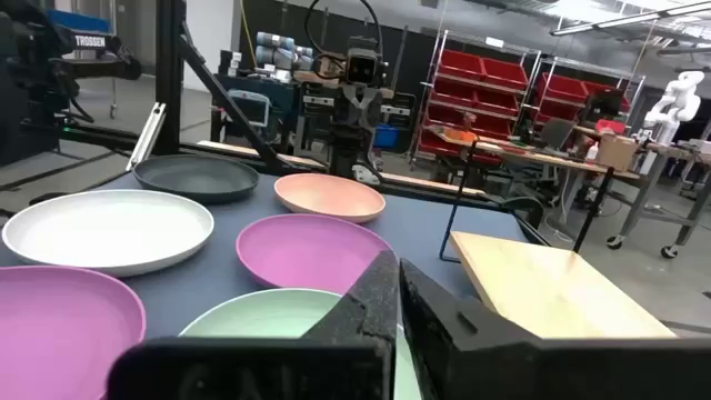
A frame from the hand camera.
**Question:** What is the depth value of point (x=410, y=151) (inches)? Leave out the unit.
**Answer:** 150.3

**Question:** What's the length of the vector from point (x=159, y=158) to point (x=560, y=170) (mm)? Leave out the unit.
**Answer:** 3745

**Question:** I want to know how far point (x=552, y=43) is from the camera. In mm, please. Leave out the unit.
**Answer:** 4131

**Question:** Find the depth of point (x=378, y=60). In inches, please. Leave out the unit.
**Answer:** 22.5

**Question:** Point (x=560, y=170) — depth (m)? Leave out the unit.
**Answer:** 3.526

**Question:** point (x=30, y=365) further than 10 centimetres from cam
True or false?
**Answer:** True.

